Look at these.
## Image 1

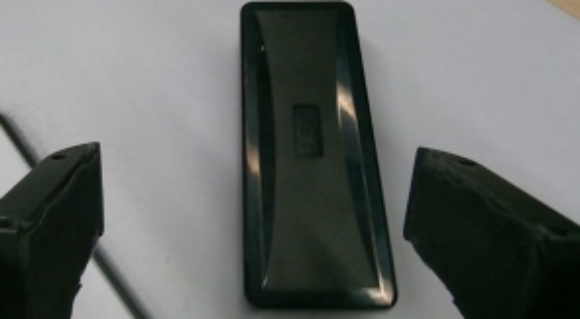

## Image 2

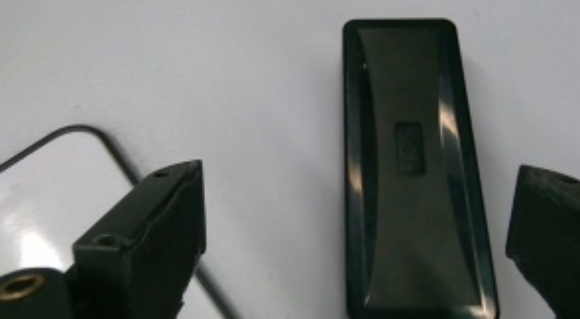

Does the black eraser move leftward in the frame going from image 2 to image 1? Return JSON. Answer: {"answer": "yes"}
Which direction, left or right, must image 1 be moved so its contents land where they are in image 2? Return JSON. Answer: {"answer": "right"}
